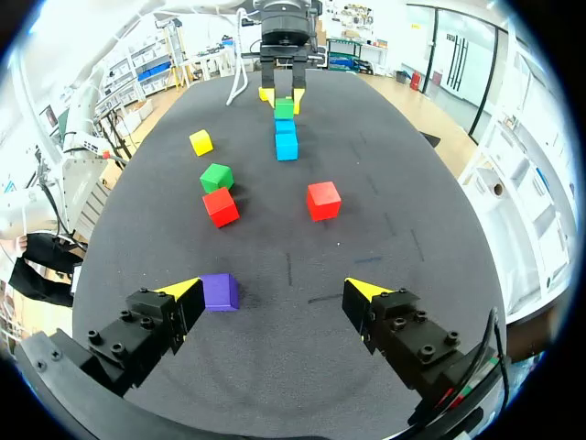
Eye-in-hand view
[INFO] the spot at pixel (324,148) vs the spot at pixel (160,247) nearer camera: spot at pixel (160,247)
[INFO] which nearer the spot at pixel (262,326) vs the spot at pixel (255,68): spot at pixel (262,326)
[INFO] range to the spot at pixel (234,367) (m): 0.133
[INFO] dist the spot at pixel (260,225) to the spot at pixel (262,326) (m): 0.111
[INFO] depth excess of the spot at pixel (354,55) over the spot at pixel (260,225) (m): 2.598
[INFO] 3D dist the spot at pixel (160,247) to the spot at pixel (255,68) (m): 4.223
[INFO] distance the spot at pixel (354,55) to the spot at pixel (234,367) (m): 4.664
